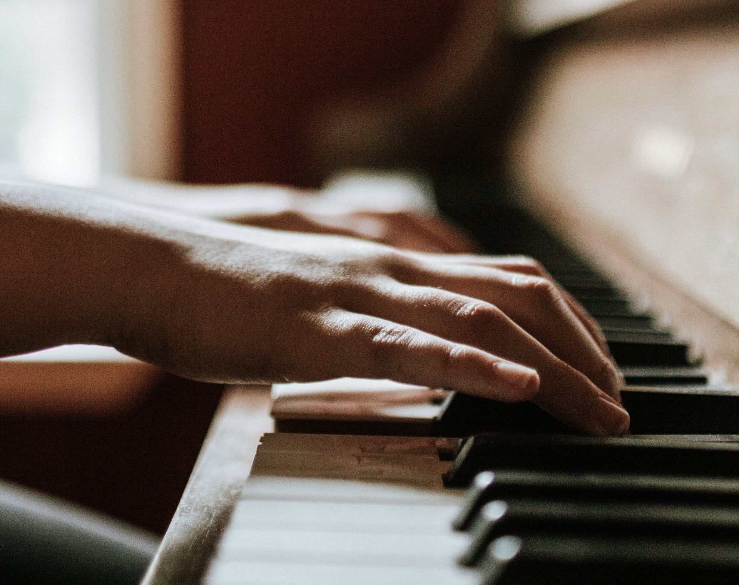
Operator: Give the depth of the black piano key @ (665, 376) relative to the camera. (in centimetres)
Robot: Roughly 30.2 cm.
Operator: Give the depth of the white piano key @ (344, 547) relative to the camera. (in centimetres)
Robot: Roughly 22.1 cm.
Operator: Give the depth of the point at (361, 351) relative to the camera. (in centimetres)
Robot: Roughly 25.9 cm.
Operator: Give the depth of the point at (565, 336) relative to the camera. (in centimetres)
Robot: Roughly 27.5 cm.
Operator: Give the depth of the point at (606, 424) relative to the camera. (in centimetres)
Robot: Roughly 25.9 cm.
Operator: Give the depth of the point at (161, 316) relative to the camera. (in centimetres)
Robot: Roughly 27.1 cm.
